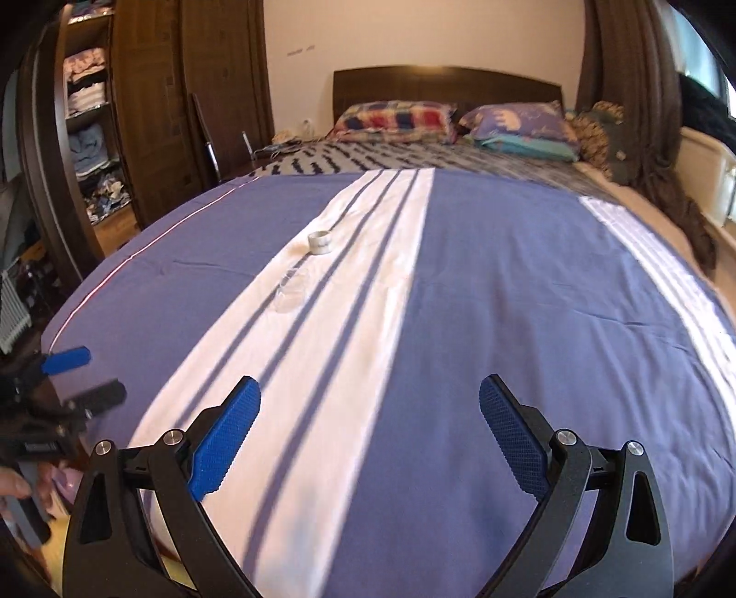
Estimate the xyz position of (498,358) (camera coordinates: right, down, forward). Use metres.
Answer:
(0.111, 0.047, 0.220)

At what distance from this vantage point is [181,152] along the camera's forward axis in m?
1.16

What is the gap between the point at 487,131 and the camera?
110.7 cm

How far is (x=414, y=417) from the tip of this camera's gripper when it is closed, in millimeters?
79

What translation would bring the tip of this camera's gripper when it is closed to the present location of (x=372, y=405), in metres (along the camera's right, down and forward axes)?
(0.002, 0.038, 0.069)

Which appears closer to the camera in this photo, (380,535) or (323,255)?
(380,535)

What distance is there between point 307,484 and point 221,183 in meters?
1.64

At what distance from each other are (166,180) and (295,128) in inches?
40.76

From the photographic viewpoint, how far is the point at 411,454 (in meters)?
0.16

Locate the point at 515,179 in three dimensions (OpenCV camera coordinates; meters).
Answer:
(0.436, -0.365, 0.697)

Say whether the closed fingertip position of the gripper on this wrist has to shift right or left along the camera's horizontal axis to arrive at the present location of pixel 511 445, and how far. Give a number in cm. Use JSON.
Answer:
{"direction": "right", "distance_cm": 4.5}

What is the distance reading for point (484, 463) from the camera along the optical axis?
0.15m

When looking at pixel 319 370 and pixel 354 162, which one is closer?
pixel 319 370

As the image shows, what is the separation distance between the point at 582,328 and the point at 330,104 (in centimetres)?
199.2

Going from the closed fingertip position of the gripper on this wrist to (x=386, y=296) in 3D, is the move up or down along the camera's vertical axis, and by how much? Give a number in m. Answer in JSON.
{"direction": "up", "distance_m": 0.043}

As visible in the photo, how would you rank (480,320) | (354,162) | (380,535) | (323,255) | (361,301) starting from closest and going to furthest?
(380,535)
(480,320)
(361,301)
(323,255)
(354,162)

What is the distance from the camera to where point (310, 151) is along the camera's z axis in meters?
1.25

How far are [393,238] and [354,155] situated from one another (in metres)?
0.86

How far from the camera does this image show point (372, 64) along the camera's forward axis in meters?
1.35

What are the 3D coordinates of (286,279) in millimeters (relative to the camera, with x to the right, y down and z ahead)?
(-101, -29, 343)

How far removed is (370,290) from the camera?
31.1cm

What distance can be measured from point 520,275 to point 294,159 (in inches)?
43.80

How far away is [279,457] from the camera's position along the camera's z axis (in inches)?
6.56

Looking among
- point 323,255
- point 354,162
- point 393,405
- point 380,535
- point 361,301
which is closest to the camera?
point 380,535

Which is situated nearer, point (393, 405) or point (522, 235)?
point (393, 405)

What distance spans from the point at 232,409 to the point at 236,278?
1.019 feet

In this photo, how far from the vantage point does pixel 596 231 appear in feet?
1.45
